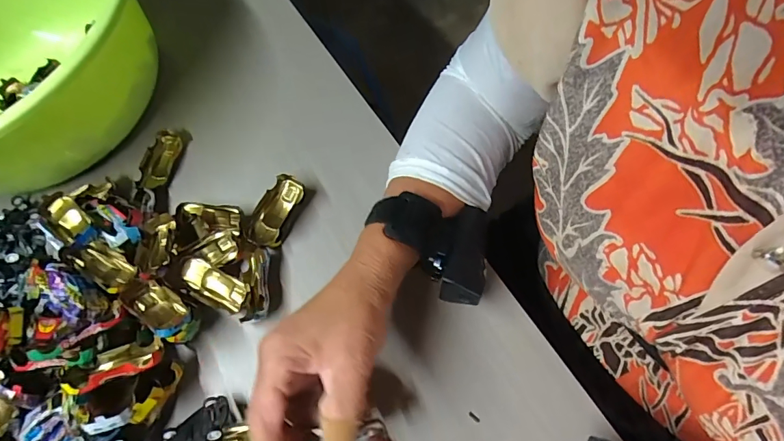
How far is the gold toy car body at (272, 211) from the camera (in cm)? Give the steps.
Edges: (292, 176), (258, 246)
True size ≈ 6.9 cm
Size in pixels = √((292 - 258)² + (246 - 176)²) = 78 px
Focal length ≈ 430 px
Depth = focal length × true size / size in pixels = 430 × 6.9 / 78 = 38.0 cm
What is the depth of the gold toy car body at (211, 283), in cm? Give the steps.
Edges: (182, 268), (244, 303)
True size ≈ 6.0 cm
Size in pixels = √((244 - 182)² + (303 - 268)²) = 71 px
Depth = focal length × true size / size in pixels = 430 × 6.0 / 71 = 36.3 cm
